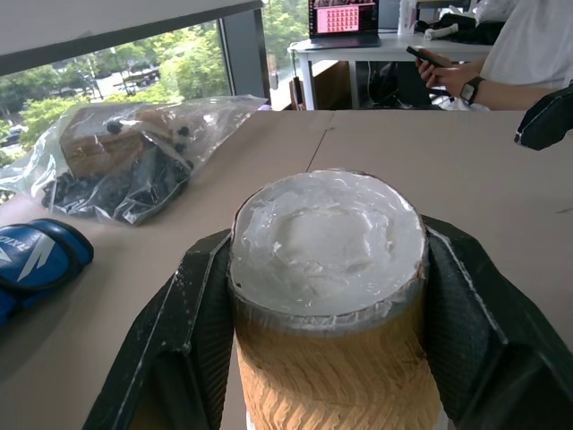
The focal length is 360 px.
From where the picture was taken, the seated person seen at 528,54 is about 87 cm away.
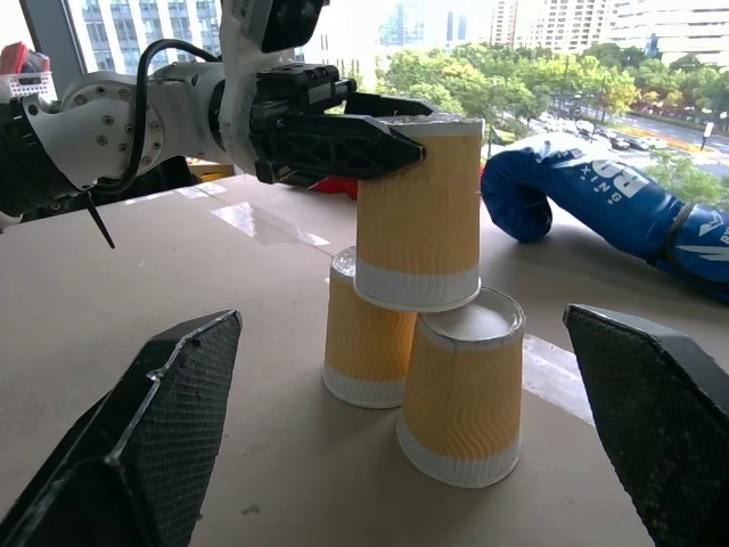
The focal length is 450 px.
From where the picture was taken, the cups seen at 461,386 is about 22 cm away.
